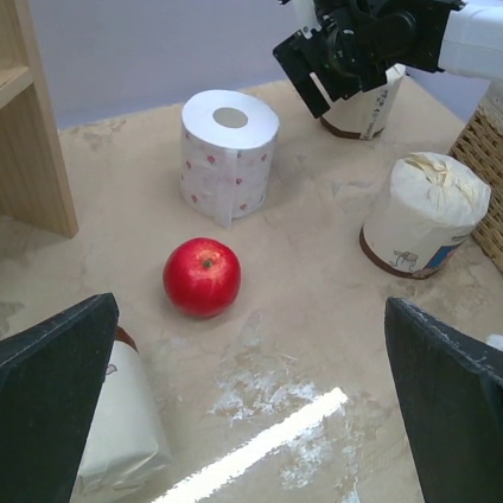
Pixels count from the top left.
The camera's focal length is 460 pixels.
**Question:** Suppose I rotate this shot 90° clockwise to make it portrait. Will the red apple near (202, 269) sit lower or higher in the frame than the cream-wrapped paper towel roll near (431, 204)?
**Answer:** higher

**Question:** Suppose the cream-wrapped paper towel roll near (431, 204) is rotated so it points at the red apple. Does it then point left or right in the camera's view?
**Answer:** left

**Question:** Rotating the picture 90 degrees counterclockwise, which would sit farther right, the red apple or the bare white roll near (231, 127)?
**Answer:** the red apple

**Question:** If the photo were a map with north at the top, would the bare white roll near (231, 127) be south of the red apple?
**Answer:** no

